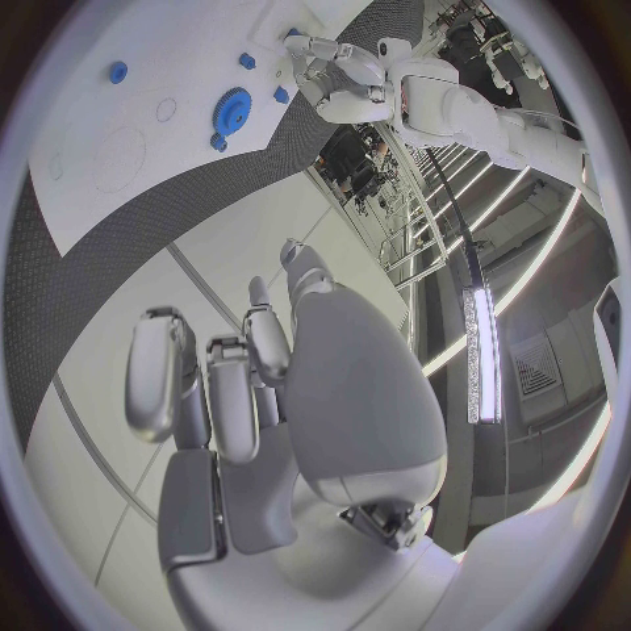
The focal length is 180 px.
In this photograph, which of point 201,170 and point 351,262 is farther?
point 351,262

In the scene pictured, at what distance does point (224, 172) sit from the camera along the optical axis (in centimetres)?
28.9

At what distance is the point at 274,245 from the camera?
1.081 m

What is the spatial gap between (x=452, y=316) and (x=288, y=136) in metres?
2.666

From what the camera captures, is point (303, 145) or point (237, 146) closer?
point (237, 146)

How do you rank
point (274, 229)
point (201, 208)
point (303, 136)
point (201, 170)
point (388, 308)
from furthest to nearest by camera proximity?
point (388, 308)
point (274, 229)
point (303, 136)
point (201, 208)
point (201, 170)

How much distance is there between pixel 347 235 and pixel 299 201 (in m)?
0.414

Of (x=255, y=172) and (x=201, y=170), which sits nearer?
(x=201, y=170)

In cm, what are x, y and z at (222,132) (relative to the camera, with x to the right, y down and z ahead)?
(-12.1, -20.5, 17.9)

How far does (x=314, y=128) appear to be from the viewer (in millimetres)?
411

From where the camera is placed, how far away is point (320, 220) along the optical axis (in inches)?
49.23

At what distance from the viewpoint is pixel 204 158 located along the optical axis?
0.210m

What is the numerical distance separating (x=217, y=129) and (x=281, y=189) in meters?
0.987

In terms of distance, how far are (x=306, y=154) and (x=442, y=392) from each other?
8.463 ft

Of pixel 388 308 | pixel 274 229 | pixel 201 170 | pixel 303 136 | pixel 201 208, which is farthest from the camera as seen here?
pixel 388 308

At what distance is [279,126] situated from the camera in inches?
11.67

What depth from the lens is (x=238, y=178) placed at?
0.348 m

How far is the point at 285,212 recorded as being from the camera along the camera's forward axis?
1.100 meters

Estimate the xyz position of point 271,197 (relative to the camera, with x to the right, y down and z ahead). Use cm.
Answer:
(-24.1, -59.4, 100.9)

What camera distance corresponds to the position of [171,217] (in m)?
0.247

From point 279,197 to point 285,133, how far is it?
767mm

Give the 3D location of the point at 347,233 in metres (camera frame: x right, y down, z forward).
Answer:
(0.286, -0.499, 1.270)

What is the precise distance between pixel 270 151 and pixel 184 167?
9.48 inches
